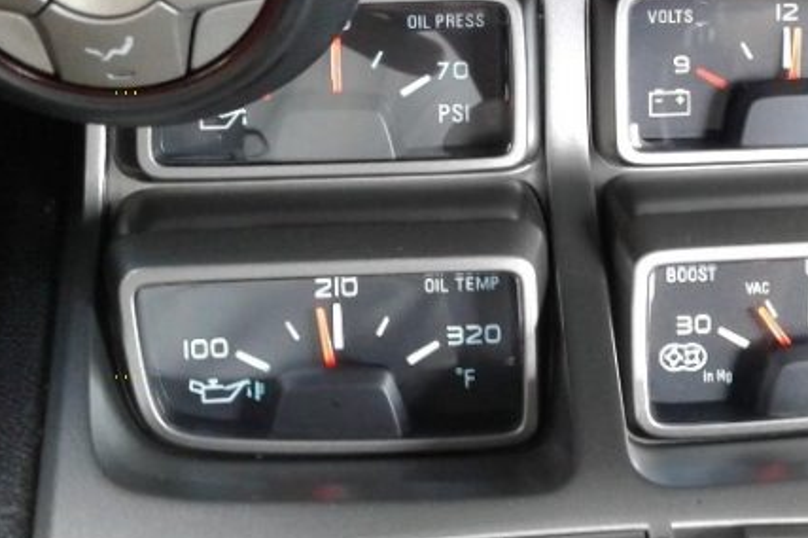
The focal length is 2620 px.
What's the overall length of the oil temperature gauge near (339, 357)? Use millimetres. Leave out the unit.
65

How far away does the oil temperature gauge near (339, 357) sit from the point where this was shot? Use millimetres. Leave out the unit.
426

